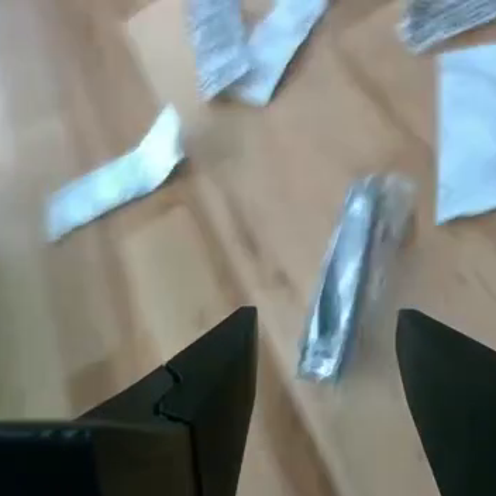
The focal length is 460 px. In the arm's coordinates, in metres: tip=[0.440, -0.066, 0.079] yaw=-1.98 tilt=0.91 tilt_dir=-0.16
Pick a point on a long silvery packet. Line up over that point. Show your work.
Long silvery packet: at (351, 282)
Going straight down, the gripper lands at: (369, 393)
Offset right in the picture ≈ -0.001 m
Offset up in the picture ≈ 0.039 m
Picture right, in the arm's axes = (cos(yaw), sin(yaw)) = (cos(-1.98), sin(-1.98)) = (-0.398, -0.917)
Picture up, in the arm's axes = (-sin(yaw), cos(yaw)) = (0.917, -0.398)
Move = offset right × picture right + offset up × picture up = -0.001 × (-0.398, -0.917) + 0.039 × (0.917, -0.398) = (0.036, -0.015) m
Goal = tip + move = (0.440, -0.066) + (0.036, -0.015) = (0.476, -0.081) m
Distance to move = √(0.036² + (-0.015)²) = 0.039 m
Lined up to begin with (within 0.02 m)? 0.039 ≥ 0.02, so no
